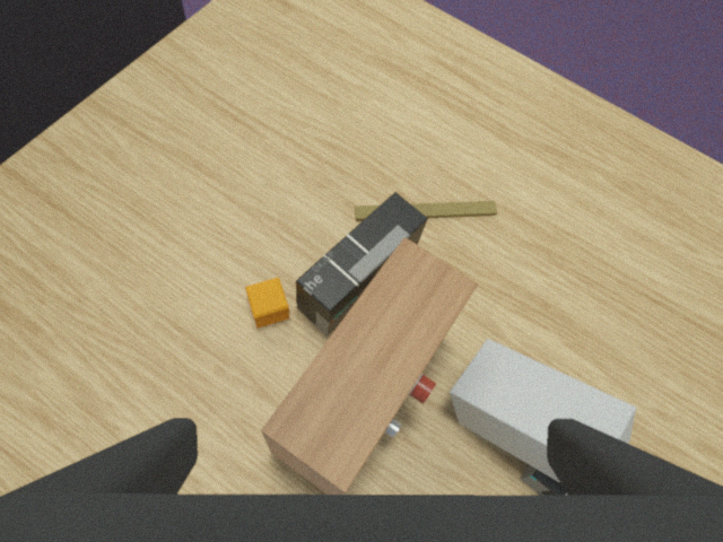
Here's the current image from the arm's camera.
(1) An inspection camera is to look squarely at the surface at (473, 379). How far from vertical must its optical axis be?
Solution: 27 degrees
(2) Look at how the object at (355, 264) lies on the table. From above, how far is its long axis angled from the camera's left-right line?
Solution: 47 degrees
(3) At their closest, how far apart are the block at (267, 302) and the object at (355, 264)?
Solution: 0.006 metres
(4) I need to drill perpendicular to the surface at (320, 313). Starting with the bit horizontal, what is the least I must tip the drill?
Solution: 0 degrees
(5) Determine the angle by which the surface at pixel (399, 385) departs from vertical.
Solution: 90 degrees
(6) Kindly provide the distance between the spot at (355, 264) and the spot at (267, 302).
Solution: 0.060 metres
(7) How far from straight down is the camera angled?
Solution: 26 degrees
